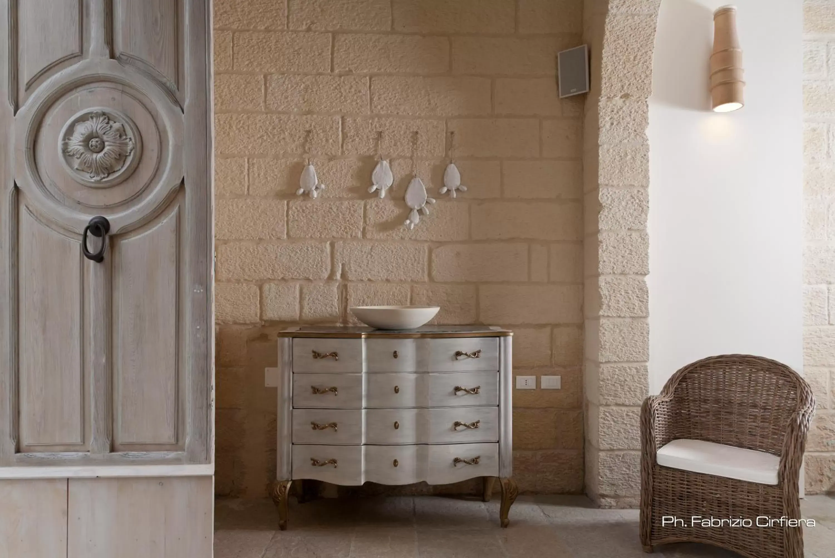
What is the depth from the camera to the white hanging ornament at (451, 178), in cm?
322.1
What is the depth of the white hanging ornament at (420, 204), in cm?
321.9
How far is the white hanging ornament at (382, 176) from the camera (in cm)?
320.9
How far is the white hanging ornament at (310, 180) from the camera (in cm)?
317.6
